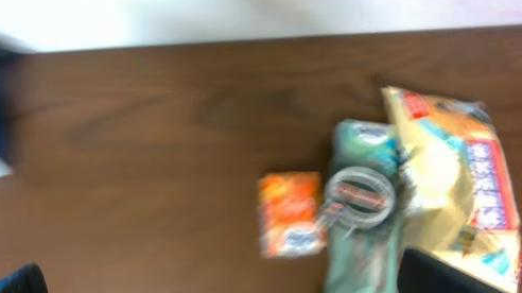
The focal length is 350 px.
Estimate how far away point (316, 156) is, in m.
0.37
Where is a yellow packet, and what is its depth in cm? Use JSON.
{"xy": [466, 183], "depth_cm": 29.4}
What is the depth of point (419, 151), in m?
0.32
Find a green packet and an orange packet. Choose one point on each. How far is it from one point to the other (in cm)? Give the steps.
Green packet: pixel (359, 251), depth ≈ 31.1 cm
Orange packet: pixel (288, 213), depth ≈ 32.6 cm
Difference in the image plane ≈ 6.9 cm
Depth difference = 32.6 - 31.1 = 1.5 cm
Straight-line distance = √(difference in the image plane² + depth difference²) = √(6.9² + 1.5²) = 7.1 cm
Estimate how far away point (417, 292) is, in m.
0.08
